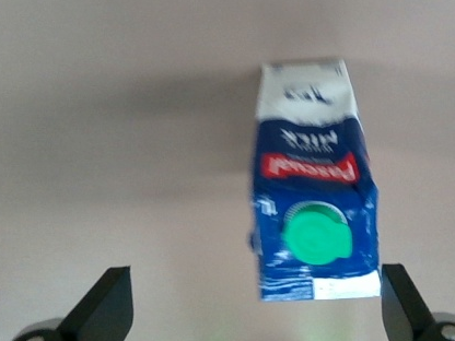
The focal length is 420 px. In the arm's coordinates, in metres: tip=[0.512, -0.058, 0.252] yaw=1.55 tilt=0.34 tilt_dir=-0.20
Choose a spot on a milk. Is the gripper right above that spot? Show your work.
Milk: at (316, 204)
Spot straight below the gripper: (285, 74)
Gap right in the picture: about 0.024 m
Gap up in the picture: about -0.020 m
Picture right, in the arm's axes = (cos(yaw), sin(yaw)) = (cos(1.55), sin(1.55)) = (0.021, 1.000)
Picture up, in the arm's axes = (-sin(yaw), cos(yaw)) = (-1.000, 0.021)
Move = gap right * picture right + gap up * picture up = 0.024 * (0.021, 1.000) + (-0.020) * (-1.000, 0.021) = (0.021, 0.024) m
Goal = tip + move = (0.512, -0.058) + (0.021, 0.024) = (0.533, -0.034) m
Distance to move = sqrt(0.021^2 + 0.024^2) = 0.032 m
Lined up (within 0.02 m)? 0.032 >= 0.02, so no
